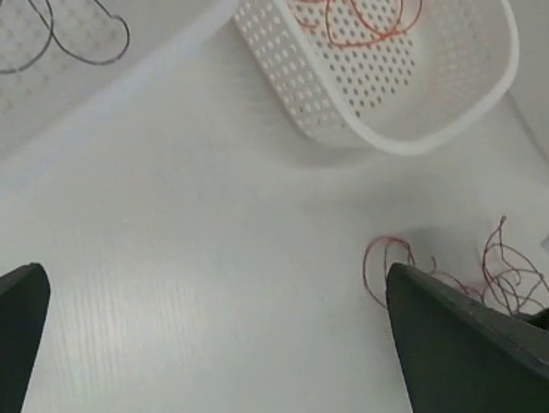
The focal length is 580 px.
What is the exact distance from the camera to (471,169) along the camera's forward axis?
60.6 cm

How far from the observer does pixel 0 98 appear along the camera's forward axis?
14.57 inches

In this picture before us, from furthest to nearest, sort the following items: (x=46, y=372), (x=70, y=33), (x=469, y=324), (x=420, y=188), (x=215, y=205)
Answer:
(x=420, y=188) > (x=215, y=205) > (x=70, y=33) > (x=46, y=372) > (x=469, y=324)

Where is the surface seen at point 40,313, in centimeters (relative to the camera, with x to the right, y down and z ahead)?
(-5.8, 2.7, 13.9)

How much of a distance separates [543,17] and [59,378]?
0.532m

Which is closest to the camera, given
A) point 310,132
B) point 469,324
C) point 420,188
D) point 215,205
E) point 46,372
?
point 469,324

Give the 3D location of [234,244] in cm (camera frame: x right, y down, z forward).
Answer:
(-3.2, 3.0, 44.9)

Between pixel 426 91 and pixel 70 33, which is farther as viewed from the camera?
pixel 426 91

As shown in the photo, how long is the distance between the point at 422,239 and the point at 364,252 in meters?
0.071

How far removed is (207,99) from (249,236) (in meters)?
0.112

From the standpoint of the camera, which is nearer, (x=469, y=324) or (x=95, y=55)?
(x=469, y=324)

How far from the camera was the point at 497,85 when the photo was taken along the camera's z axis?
519mm

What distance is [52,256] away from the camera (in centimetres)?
37.4

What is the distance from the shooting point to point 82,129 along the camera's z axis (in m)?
0.300

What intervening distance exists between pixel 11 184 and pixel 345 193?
0.306m

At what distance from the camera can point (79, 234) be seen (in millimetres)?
387

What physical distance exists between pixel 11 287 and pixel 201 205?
1.051ft

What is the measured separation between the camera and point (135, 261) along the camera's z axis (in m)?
0.405

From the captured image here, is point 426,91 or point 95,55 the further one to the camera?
point 426,91

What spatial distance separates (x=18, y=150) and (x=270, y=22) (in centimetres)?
22.2

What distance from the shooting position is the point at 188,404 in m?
0.408

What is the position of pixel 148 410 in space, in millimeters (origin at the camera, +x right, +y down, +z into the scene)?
(-87, 141, 391)

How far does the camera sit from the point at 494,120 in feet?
2.097
